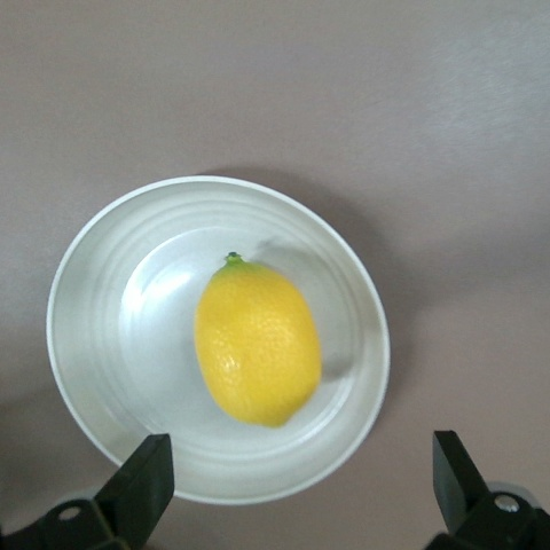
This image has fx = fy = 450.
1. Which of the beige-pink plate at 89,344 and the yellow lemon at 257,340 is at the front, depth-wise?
the yellow lemon
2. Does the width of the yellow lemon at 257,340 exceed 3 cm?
yes
